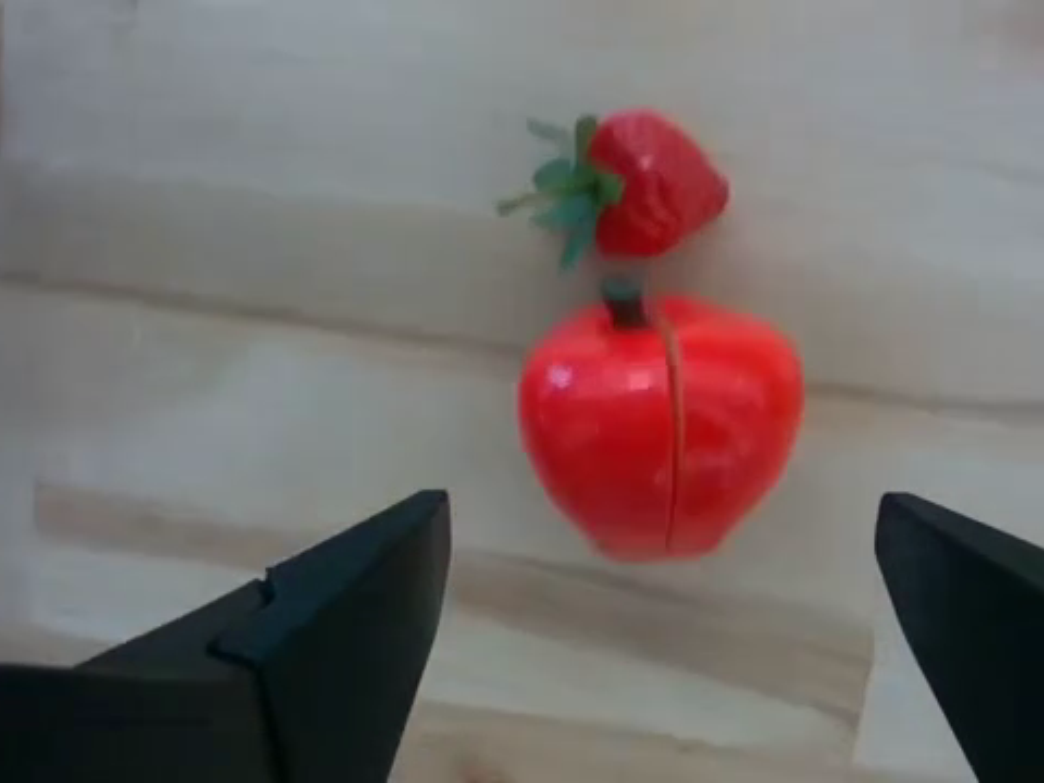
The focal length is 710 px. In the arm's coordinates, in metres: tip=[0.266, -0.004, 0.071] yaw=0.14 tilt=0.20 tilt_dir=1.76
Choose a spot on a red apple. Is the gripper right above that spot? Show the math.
Red apple: pixel (662, 425)
Where the gripper would land: (657, 482)
Offset right in the picture ≈ 0.002 m
Offset up in the picture ≈ 0.011 m
Picture right, in the arm's axes = (cos(yaw), sin(yaw)) = (cos(0.14), sin(0.14)) = (0.990, 0.140)
Picture up, in the arm's axes = (-sin(yaw), cos(yaw)) = (-0.140, 0.990)
Move = offset right · picture right + offset up · picture up = 0.002 · (0.990, 0.140) + 0.011 · (-0.140, 0.990) = (0.000, 0.011) m
Goal = tip + move = (0.266, -0.004) + (0.000, 0.011) = (0.266, 0.007) m
Distance to move = √(0.000² + 0.011²) = 0.011 m
Lined up (within 0.02 m)? 0.011 < 0.02, so yes
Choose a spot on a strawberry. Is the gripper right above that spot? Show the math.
Strawberry: pixel (640, 185)
Where the gripper would land: (657, 482)
Offset right in the picture ≈ -0.002 m
Offset up in the picture ≈ 0.058 m
Picture right, in the arm's axes = (cos(yaw), sin(yaw)) = (cos(0.14), sin(0.14)) = (0.990, 0.140)
Picture up, in the arm's axes = (-sin(yaw), cos(yaw)) = (-0.140, 0.990)
Move = offset right · picture right + offset up · picture up = -0.002 · (0.990, 0.140) + 0.058 · (-0.140, 0.990) = (-0.010, 0.057) m
Goal = tip + move = (0.266, -0.004) + (-0.010, 0.057) = (0.256, 0.053) m
Distance to move = √((-0.010)² + 0.057²) = 0.058 m
Lined up (within 0.02 m)? 0.058 ≥ 0.02, so no
